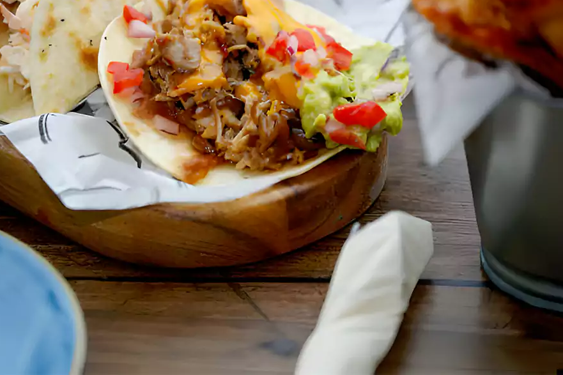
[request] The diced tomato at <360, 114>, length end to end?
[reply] Roughly 23mm.
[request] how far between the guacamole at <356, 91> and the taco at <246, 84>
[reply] Roughly 52mm.
